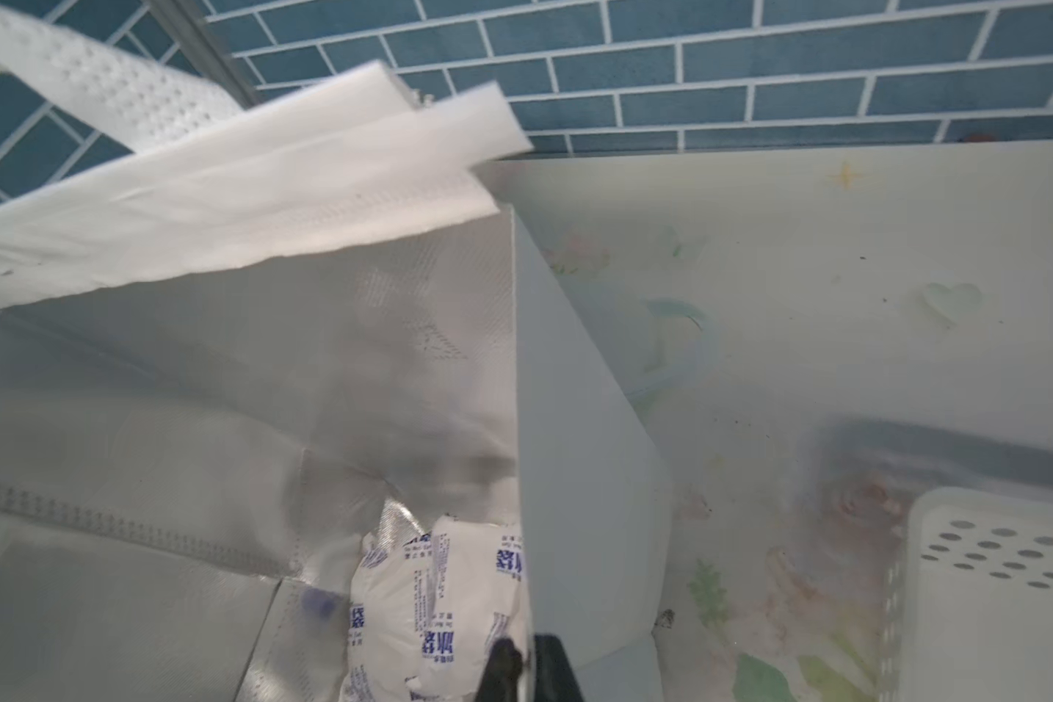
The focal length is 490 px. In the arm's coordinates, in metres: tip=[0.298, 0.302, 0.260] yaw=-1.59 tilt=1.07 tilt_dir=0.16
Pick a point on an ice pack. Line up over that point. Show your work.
Ice pack: pixel (421, 619)
Where the gripper would land: (647, 700)
Offset right in the image: about -0.136 m
Offset up in the image: about 0.040 m
Image right, in the arm's axes = (cos(yaw), sin(yaw)) = (cos(-1.59), sin(-1.59)) = (-0.019, -1.000)
Image up, in the arm's axes = (-sin(yaw), cos(yaw)) = (1.000, -0.019)
Move = offset right * image right + offset up * image up = -0.136 * (-0.019, -1.000) + 0.040 * (1.000, -0.019) = (0.043, 0.135) m
Target = tip + move = (0.298, 0.302) + (0.043, 0.135) = (0.341, 0.437) m
Length of the move = sqrt(0.043^2 + 0.135^2) = 0.142 m
Lined up to begin with (within 0.02 m)? 0.142 >= 0.02, so no
